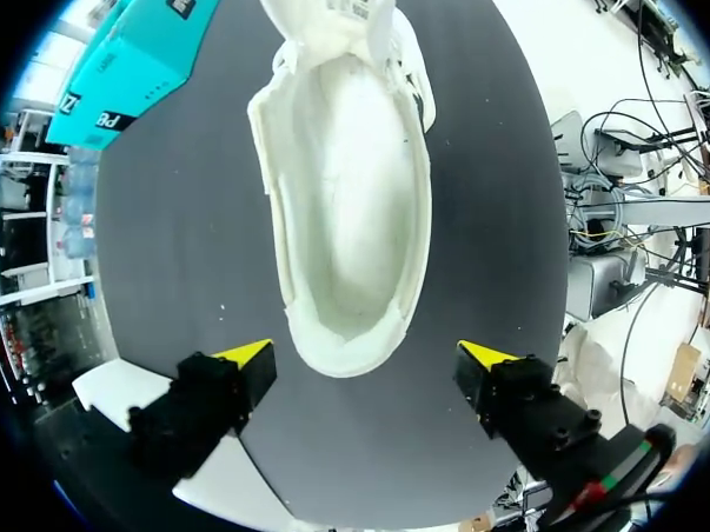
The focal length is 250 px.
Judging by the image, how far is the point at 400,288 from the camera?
0.366 ft

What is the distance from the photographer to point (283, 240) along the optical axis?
10.9 centimetres

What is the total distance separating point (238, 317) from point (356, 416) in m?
0.158

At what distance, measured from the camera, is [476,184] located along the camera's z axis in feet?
0.588

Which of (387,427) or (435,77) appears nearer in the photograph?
(435,77)

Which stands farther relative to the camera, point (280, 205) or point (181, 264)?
point (181, 264)

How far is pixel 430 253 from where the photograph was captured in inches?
7.57

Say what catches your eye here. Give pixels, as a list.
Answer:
- shoe [351,193]

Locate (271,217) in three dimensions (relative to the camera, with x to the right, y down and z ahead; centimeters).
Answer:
(-7.4, -4.3, 20.8)

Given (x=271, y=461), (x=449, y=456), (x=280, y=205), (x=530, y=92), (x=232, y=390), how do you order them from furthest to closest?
(x=271, y=461)
(x=449, y=456)
(x=530, y=92)
(x=280, y=205)
(x=232, y=390)

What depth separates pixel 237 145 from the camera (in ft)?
0.669

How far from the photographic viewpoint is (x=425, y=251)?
11.1 centimetres

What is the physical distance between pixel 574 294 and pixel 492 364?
96.2cm

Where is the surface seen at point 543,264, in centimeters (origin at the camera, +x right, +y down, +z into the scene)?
(17.2, 0.0, 17.9)

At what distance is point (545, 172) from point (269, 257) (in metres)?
0.269

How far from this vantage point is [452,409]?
0.210 meters

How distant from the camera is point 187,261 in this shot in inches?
9.06

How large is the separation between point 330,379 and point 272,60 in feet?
1.105
